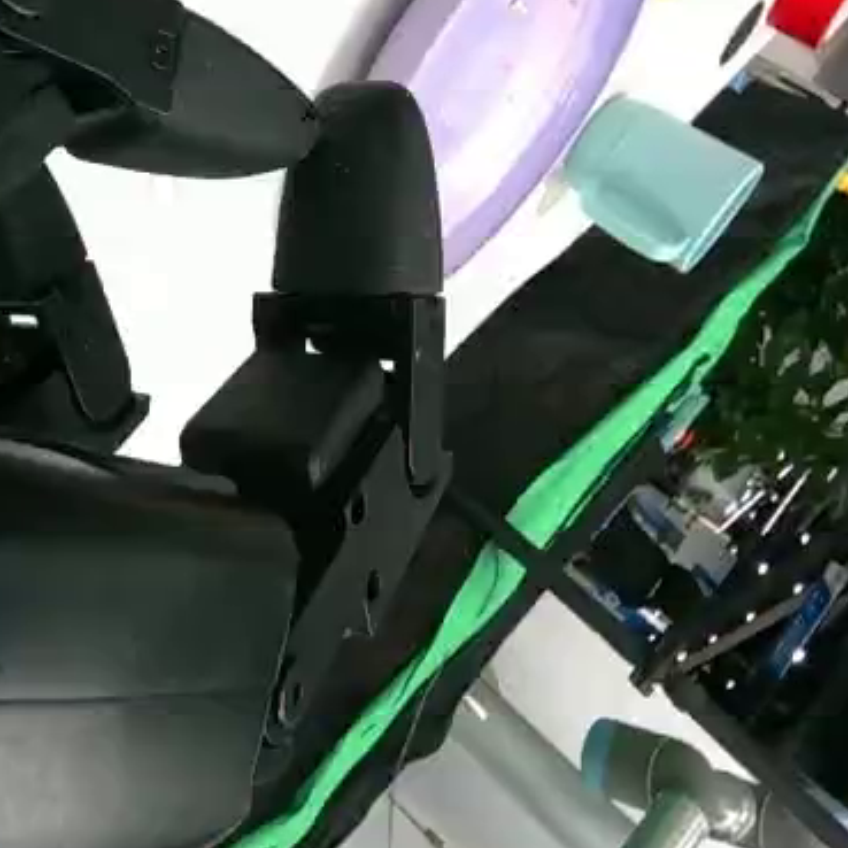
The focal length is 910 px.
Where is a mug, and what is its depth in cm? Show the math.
Position in the image: (658, 184)
Opposite edges: (618, 242), (689, 124)
Size in the image = √((689 − 618)² + (242 − 124)²) = 138 px
Physical size ≈ 8.0 cm
Depth = focal length × physical size ÷ size in the image = 910 × 8.0 ÷ 138 = 52.8 cm
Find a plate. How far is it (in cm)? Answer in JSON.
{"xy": [525, 33], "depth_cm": 38.2}
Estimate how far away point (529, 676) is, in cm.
173.9
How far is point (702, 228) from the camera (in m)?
0.51
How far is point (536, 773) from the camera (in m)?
1.58
